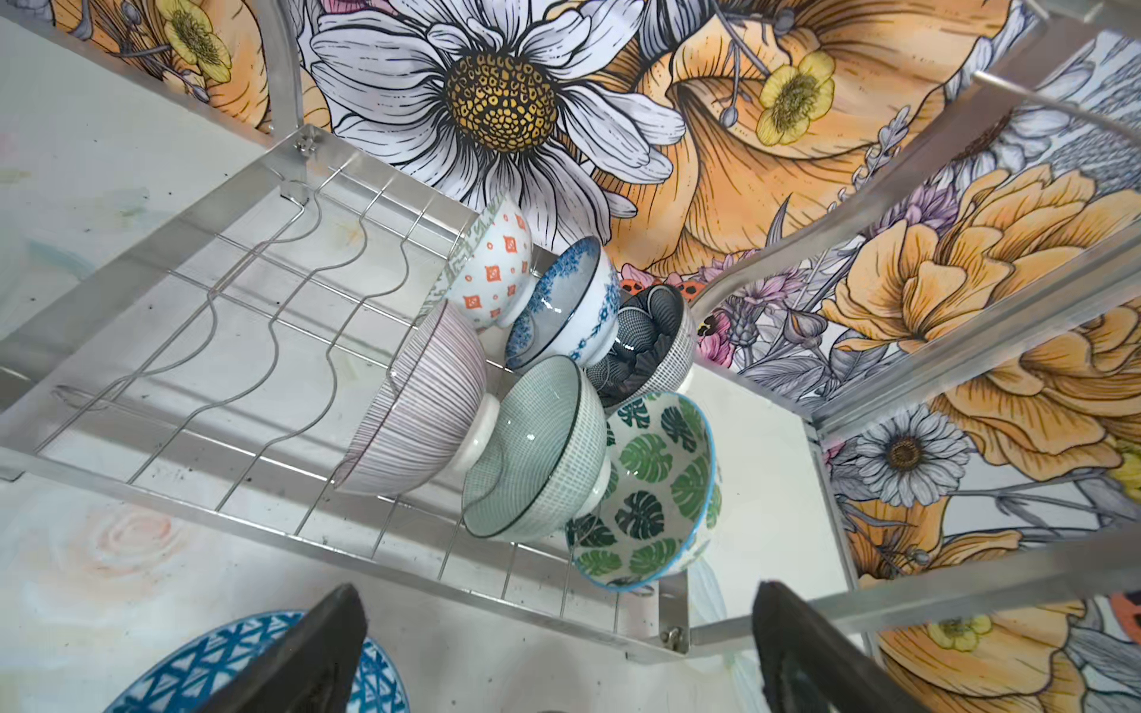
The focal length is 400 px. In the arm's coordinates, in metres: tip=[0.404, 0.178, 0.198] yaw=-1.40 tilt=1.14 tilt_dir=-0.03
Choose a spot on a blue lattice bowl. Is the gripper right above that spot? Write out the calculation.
Blue lattice bowl: pixel (184, 679)
Where the gripper would land: (423, 657)
Offset right in the picture ≈ -0.097 m
Offset up in the picture ≈ -0.011 m
Picture right, in the arm's axes = (cos(yaw), sin(yaw)) = (cos(-1.40), sin(-1.40)) = (0.170, -0.985)
Picture up, in the arm's axes = (-sin(yaw), cos(yaw)) = (0.985, 0.170)
Move = offset right × picture right + offset up × picture up = -0.097 × (0.170, -0.985) + (-0.011) × (0.985, 0.170) = (-0.027, 0.094) m
Target = tip + move = (0.404, 0.178) + (-0.027, 0.094) = (0.377, 0.272) m
Length of the move = √((-0.027)² + 0.094²) = 0.098 m
Lined up (within 0.02 m)? 0.098 ≥ 0.02, so no
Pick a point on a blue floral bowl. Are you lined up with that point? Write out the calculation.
Blue floral bowl: pixel (568, 320)
Where the gripper would land: (423, 657)
Offset right in the picture ≈ 0.045 m
Offset up in the picture ≈ 0.173 m
Picture right, in the arm's axes = (cos(yaw), sin(yaw)) = (cos(-1.40), sin(-1.40)) = (0.170, -0.985)
Picture up, in the arm's axes = (-sin(yaw), cos(yaw)) = (0.985, 0.170)
Move = offset right × picture right + offset up × picture up = 0.045 × (0.170, -0.985) + 0.173 × (0.985, 0.170) = (0.178, -0.015) m
Target = tip + move = (0.404, 0.178) + (0.178, -0.015) = (0.582, 0.163) m
Length of the move = √(0.178² + (-0.015)²) = 0.179 m
Lined up (within 0.02 m)? 0.179 ≥ 0.02, so no
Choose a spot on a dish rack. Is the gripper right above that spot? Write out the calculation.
Dish rack: pixel (196, 417)
Where the gripper would land: (423, 657)
Offset right in the picture ≈ -0.160 m
Offset up in the picture ≈ 0.116 m
Picture right, in the arm's axes = (cos(yaw), sin(yaw)) = (cos(-1.40), sin(-1.40)) = (0.170, -0.985)
Picture up, in the arm's axes = (-sin(yaw), cos(yaw)) = (0.985, 0.170)
Move = offset right × picture right + offset up × picture up = -0.160 × (0.170, -0.985) + 0.116 × (0.985, 0.170) = (0.087, 0.177) m
Target = tip + move = (0.404, 0.178) + (0.087, 0.177) = (0.491, 0.355) m
Length of the move = √(0.087² + 0.177²) = 0.197 m
Lined up (within 0.02 m)? 0.197 ≥ 0.02, so no
